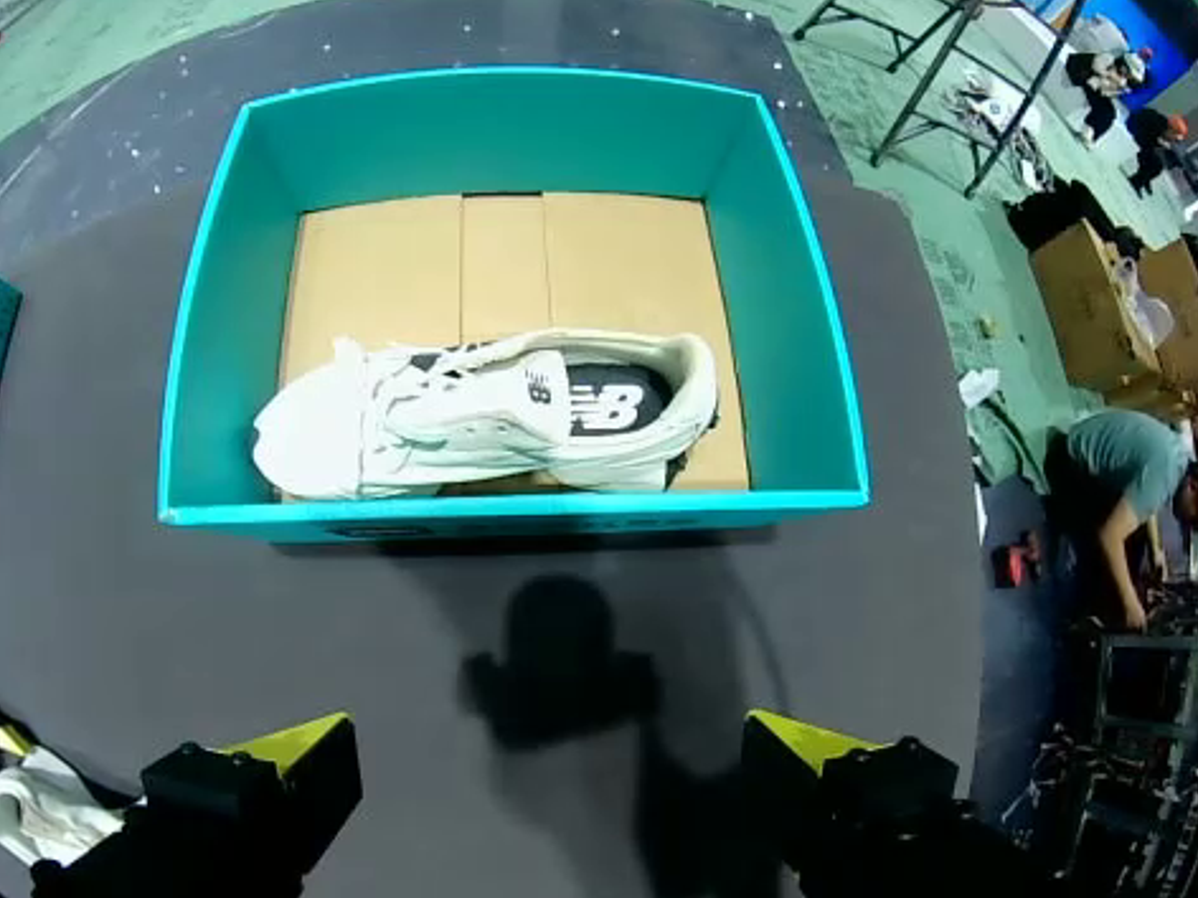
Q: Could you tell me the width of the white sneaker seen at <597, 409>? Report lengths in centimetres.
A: 7.2cm
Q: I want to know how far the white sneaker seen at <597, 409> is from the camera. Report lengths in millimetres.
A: 333mm
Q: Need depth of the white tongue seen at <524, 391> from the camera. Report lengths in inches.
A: 11.2in
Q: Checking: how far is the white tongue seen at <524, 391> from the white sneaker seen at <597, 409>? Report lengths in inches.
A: 2.5in
